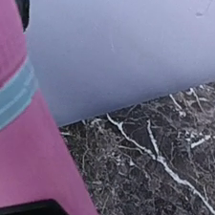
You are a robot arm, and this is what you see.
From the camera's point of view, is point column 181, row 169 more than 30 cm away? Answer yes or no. Yes
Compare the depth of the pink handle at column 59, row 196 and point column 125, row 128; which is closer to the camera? pink handle at column 59, row 196
